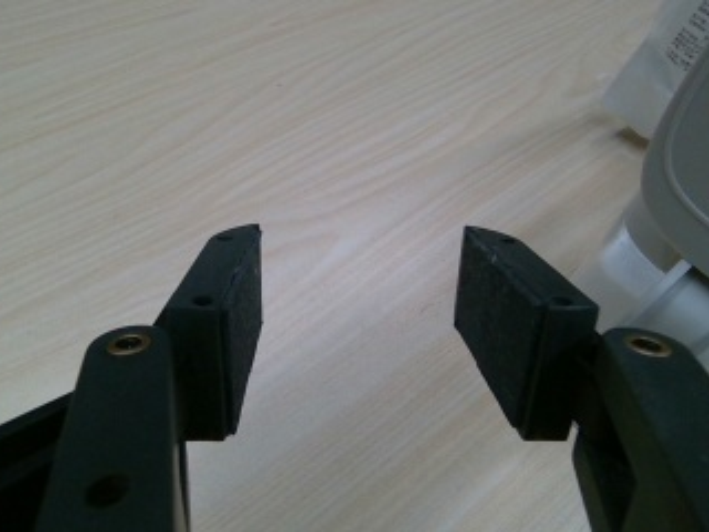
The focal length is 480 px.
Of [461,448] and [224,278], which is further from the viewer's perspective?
[461,448]

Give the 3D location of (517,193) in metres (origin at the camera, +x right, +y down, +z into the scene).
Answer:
(0.090, -0.040, 0.272)

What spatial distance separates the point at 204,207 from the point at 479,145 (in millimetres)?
166

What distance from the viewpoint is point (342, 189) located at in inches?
10.49

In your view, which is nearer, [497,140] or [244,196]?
[244,196]

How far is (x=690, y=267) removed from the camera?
0.133 meters

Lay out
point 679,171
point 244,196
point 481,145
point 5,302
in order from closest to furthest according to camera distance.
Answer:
1. point 679,171
2. point 5,302
3. point 244,196
4. point 481,145

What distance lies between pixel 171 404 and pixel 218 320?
0.019 meters

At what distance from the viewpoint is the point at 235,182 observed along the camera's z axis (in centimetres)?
26.5

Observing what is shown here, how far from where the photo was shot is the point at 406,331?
0.717 ft

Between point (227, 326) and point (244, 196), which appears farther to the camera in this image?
point (244, 196)

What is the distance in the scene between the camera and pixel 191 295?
0.081 metres

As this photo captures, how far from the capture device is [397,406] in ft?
0.651

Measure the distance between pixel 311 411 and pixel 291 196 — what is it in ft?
0.389

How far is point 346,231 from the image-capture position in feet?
0.818

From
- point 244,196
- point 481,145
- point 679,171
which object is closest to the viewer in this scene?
point 679,171

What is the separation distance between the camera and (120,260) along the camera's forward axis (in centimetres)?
23.1

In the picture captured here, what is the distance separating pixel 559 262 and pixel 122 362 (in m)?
0.225

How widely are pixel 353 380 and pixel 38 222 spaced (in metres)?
0.182

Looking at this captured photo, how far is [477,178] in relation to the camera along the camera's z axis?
0.278 m

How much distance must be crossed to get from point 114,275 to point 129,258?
0.012 m

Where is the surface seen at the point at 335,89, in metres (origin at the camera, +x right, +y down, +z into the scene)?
(-0.013, -0.116, 0.317)

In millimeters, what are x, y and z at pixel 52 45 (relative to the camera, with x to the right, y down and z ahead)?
(-217, -158, 331)
